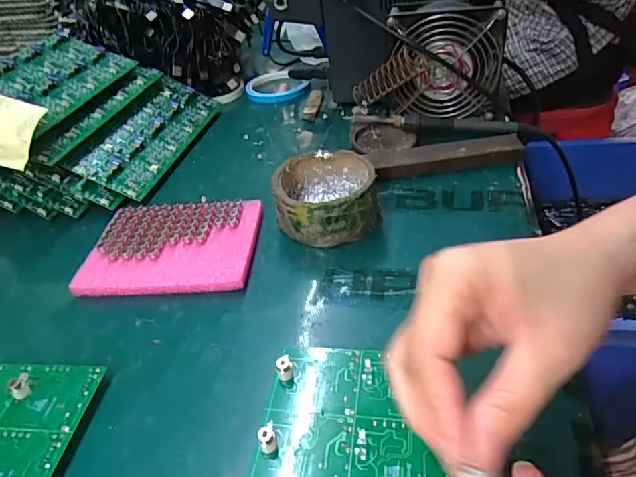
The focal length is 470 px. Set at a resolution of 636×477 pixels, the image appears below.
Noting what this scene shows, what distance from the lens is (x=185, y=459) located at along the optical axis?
26.7cm

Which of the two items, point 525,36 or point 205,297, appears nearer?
point 205,297

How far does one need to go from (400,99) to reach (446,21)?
9.4cm

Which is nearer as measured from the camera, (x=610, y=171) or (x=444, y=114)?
(x=444, y=114)

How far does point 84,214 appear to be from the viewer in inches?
18.49

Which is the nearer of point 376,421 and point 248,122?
point 376,421

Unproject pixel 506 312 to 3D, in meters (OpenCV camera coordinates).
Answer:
(0.079, 0.031, 0.194)

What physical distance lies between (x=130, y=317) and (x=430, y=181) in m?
0.30

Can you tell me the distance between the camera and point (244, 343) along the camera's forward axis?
12.87 inches

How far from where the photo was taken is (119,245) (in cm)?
40.2

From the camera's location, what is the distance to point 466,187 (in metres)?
0.44

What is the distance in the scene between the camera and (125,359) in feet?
1.07

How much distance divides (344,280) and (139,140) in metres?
0.30

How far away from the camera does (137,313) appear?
1.186ft

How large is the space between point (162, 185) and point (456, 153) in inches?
12.03

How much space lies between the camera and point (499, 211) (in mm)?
408

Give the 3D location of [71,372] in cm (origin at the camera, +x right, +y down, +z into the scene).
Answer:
(-16.5, 9.0, 31.2)

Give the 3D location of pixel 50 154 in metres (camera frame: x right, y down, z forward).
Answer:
(-0.253, -0.080, 0.441)

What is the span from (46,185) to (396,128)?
0.36 metres

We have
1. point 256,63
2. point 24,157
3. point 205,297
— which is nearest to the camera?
point 205,297

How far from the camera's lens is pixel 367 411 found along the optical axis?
0.27 metres

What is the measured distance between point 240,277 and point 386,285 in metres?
0.12

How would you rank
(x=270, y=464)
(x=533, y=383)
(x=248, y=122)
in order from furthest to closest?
(x=248, y=122) > (x=270, y=464) > (x=533, y=383)
